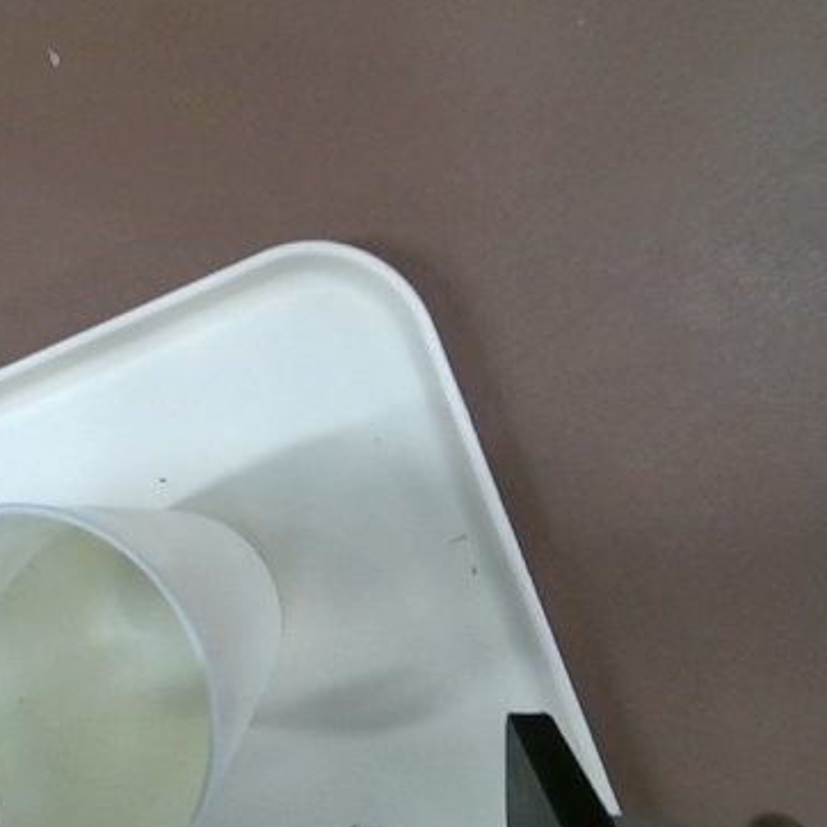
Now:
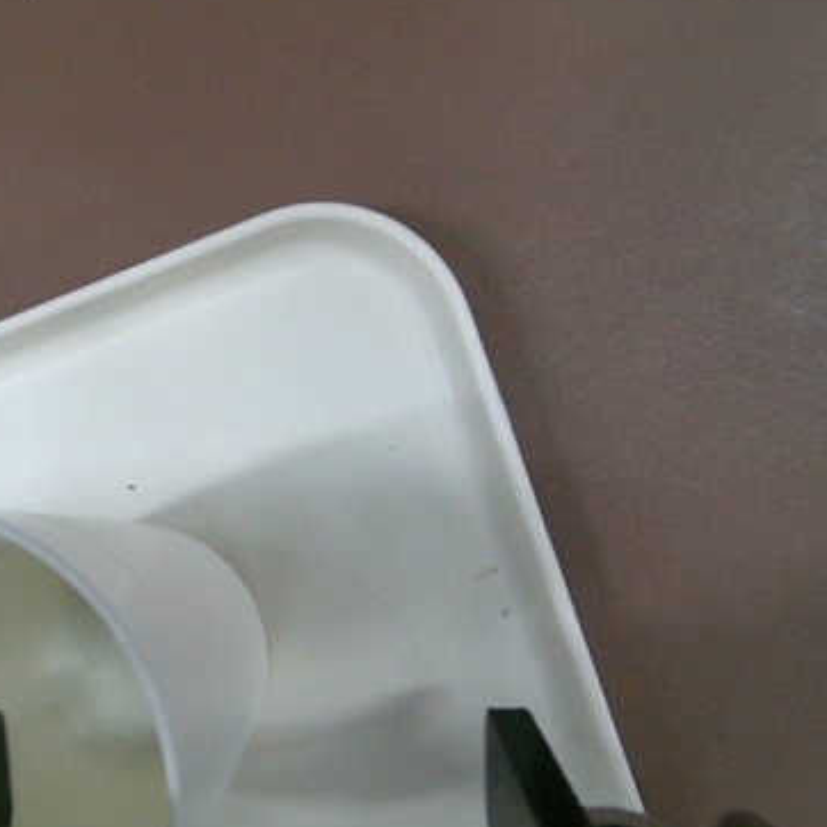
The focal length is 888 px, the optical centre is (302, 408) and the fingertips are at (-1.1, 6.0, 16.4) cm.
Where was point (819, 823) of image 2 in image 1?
[730, 731]
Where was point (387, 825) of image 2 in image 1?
[385, 750]
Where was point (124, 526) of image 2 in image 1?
[160, 513]
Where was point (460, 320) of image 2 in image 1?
[426, 336]
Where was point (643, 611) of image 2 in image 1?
[584, 565]
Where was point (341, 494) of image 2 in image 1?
[336, 479]
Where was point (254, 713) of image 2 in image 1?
[271, 663]
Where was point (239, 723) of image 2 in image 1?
[258, 672]
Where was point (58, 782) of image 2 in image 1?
[114, 722]
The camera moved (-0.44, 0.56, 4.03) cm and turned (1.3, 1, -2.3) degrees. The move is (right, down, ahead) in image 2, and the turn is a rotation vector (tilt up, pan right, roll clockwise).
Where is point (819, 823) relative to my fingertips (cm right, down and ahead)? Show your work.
Match in image 1: (730, 731)
Lens distortion: small
Corrected for the turn = (730, 731) rotated by (-1.3, -1, 2.3) degrees = (701, 768)
Shift in x = 701 - 819 = -118 px
Pixels from centre = 701 - 302 = 399 px
Depth = (focal length * move right - pixels from centre * move ahead) / shift = (888 * (-0.44) - 399 * 4.03) / (-118) = (-390.72 - 1607.97) / (-118) = -1998.69 / (-118) = 16.9 cm
Right of the camera ~ 10.0 cm
Down from the camera ~ 8.0 cm
Offset = (right, down, depth) - fingertips = (10.0, 8.0, 16.9) - (-1.1, 6.0, 16.4) = (11.1, 2.0, 0.5) cm
Between the fingers? no
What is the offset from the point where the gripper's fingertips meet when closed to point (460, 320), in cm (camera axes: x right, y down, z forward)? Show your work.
Match in image 1: (426, 336)
Lens distortion: small
Corrected for the turn = (426, 336) rotated by (-1.3, -1, 2.3) degrees = (412, 361)
Shift in x = 412 - 460 = -48 px
Pixels from centre = 412 - 302 = 110 px
Depth = (focal length * move right - pixels from centre * move ahead) / shift = (888 * (-0.44) - 110 * 4.03) / (-48) = (-390.72 - 443.3) / (-48) = -834.02 / (-48) = 17.4 cm
Right of the camera = (x - centre x) * depth / focal length = (460 - 302) * 17.4 / 888 = 3.1 cm
Down from the camera = (y - centre y) * depth / focal length = (320 - 408) * 17.4 / 888 = -1.7 cm
Offset = (right, down, depth) - fingertips = (3.1, -1.7, 17.4) - (-1.1, 6.0, 16.4) = (4.2, -7.7, 1.0) cm
Between the fingers? no
